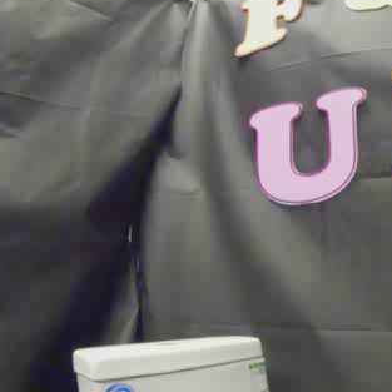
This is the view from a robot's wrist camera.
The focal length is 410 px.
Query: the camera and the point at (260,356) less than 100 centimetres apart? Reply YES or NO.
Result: YES
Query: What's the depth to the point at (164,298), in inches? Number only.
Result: 39.9
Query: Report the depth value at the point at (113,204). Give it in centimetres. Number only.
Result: 101.8
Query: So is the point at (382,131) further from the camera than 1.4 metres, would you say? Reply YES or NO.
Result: NO
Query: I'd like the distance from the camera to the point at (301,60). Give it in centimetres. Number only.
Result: 99.8
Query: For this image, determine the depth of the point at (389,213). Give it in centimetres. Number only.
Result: 76.3
